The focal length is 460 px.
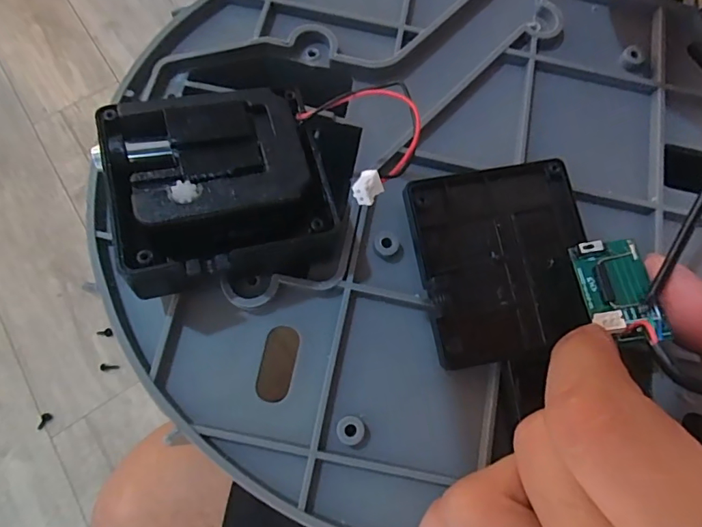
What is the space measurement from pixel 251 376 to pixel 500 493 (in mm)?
75

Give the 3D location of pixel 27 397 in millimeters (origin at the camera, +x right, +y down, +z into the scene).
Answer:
(-546, 227, 784)

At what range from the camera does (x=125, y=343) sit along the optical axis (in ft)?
0.456

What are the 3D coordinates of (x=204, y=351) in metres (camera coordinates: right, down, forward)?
(-0.045, 0.027, 0.142)

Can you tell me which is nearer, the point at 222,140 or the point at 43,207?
the point at 222,140

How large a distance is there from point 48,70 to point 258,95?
1135mm

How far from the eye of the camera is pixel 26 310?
2.691 feet

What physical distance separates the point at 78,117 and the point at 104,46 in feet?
0.604

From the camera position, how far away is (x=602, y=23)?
7.33 inches

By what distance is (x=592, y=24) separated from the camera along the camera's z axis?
7.36 inches

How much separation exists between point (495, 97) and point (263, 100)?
88mm

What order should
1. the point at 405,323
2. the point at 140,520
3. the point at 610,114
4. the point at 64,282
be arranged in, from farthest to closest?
the point at 64,282 > the point at 140,520 > the point at 610,114 > the point at 405,323

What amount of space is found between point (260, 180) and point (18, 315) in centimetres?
89.2

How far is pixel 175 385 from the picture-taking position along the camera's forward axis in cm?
13.9

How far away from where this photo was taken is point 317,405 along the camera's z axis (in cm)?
13.8

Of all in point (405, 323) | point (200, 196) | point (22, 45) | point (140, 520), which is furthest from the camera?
point (22, 45)

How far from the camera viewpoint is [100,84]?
1.013 meters

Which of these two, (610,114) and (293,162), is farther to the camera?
(610,114)

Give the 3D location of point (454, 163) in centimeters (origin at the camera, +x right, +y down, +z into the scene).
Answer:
(3.5, -3.4, 15.9)

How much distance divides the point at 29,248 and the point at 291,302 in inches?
36.92

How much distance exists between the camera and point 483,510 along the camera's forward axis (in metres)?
0.107

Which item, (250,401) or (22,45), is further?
(22,45)

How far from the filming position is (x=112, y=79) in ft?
3.335
